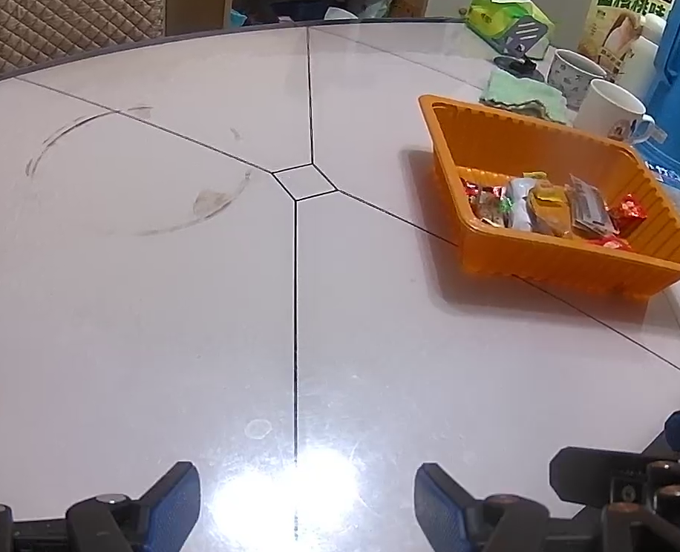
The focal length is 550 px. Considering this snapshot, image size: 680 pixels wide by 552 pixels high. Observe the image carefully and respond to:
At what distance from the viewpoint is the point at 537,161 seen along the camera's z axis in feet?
1.868

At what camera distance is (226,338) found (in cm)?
36.8

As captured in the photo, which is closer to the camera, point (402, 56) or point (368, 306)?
point (368, 306)

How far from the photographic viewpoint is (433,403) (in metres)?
0.363

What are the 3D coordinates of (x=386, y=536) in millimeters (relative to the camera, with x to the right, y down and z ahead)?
(28, 148, 292)

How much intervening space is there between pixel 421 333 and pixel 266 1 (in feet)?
4.610

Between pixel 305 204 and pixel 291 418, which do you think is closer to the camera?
pixel 291 418

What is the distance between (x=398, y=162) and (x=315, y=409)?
0.996ft

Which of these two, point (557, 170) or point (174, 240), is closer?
point (174, 240)

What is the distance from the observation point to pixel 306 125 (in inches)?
22.72

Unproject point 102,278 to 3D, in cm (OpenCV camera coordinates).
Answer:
(-17.5, -0.1, 38.3)

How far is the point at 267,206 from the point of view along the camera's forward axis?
1.546ft

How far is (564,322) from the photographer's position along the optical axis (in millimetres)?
443

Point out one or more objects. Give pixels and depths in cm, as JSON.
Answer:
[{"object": "orange plastic tray", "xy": [477, 139], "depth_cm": 55.2}, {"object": "pale table", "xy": [144, 314], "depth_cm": 36.9}]

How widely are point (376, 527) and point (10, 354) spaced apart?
26.5 centimetres

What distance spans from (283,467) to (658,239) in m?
0.438

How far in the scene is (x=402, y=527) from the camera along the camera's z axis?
297 millimetres

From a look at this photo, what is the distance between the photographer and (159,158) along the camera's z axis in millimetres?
495
